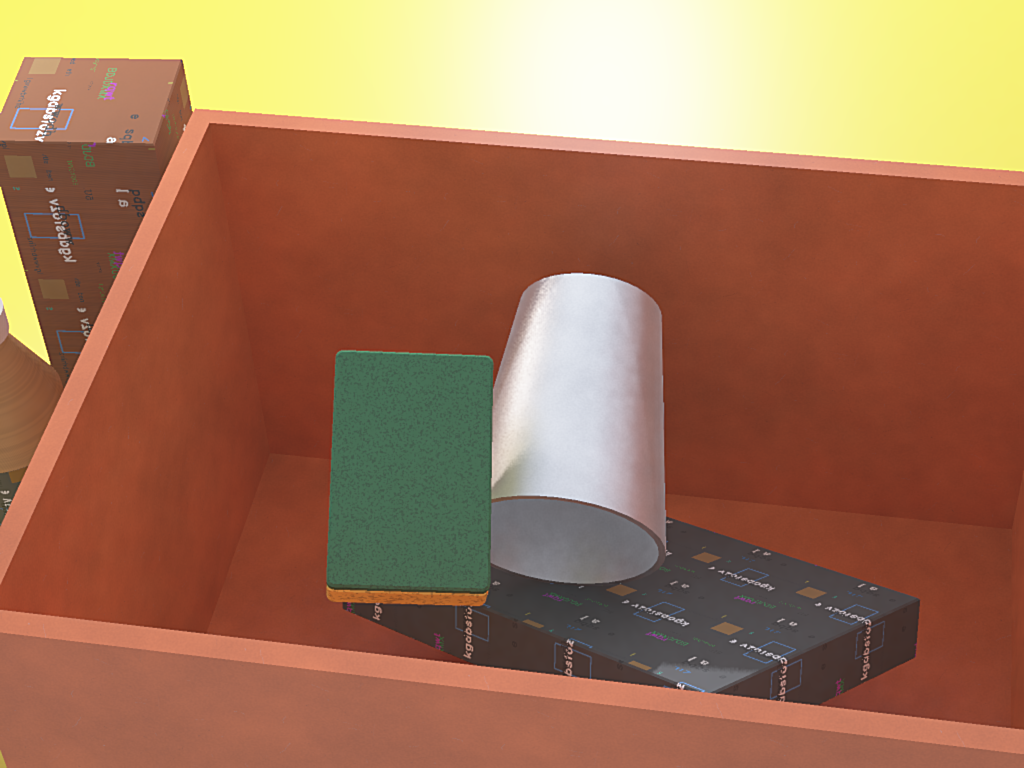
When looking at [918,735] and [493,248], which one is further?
[493,248]

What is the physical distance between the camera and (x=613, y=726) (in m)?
0.686

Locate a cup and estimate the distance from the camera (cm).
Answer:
[580, 435], 81.6 cm

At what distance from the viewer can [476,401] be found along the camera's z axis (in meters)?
0.798

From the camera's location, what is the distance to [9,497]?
3.057 ft

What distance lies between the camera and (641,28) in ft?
4.352

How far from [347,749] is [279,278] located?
0.313 metres

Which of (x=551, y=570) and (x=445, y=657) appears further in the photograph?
(x=445, y=657)

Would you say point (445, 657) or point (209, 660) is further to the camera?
point (445, 657)

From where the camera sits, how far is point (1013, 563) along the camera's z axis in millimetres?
984

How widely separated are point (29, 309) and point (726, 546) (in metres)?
0.454

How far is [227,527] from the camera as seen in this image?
100.1cm

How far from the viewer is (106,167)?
0.922 metres

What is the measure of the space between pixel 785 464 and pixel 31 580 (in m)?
0.401

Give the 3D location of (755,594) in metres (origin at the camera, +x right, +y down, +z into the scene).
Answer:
(0.104, 0.090, 0.870)

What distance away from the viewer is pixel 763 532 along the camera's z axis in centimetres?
101.3

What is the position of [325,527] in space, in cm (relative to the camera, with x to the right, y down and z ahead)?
(-9.4, 7.3, 102.8)

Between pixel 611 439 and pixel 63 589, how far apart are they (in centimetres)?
22.4
